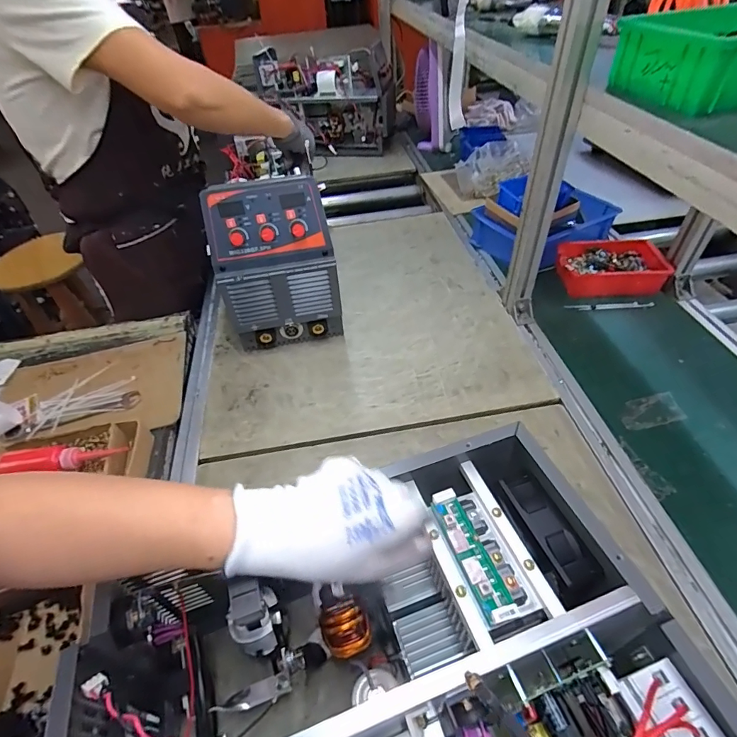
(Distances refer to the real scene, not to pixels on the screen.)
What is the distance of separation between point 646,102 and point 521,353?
15.68 inches

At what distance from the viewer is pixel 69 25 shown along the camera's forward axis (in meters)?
0.583

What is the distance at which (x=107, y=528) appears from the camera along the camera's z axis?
27.7 centimetres

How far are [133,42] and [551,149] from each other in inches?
24.80

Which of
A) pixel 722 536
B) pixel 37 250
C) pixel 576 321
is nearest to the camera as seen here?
pixel 722 536

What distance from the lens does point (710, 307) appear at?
0.898 m

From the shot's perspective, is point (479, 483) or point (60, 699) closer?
point (60, 699)

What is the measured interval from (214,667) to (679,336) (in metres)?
0.915

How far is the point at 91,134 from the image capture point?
2.375ft

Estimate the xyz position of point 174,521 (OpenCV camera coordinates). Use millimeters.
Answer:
(-129, 102, 282)

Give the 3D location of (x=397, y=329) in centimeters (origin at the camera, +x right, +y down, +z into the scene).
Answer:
(6.0, -8.0, 86.4)

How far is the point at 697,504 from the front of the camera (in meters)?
0.575

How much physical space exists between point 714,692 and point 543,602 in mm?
124

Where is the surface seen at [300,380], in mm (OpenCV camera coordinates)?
(-125, 23, 778)

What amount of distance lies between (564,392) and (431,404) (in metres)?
0.232

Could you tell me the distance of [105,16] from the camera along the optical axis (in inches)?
23.13

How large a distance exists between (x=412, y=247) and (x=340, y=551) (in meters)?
0.937

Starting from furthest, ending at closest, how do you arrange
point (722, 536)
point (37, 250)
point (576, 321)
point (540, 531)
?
point (37, 250) > point (576, 321) > point (722, 536) > point (540, 531)

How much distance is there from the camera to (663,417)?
0.673 m

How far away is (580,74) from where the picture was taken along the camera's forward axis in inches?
23.50

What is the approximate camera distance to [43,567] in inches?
10.85

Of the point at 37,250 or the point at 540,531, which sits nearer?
the point at 540,531

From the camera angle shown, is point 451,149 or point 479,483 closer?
point 479,483
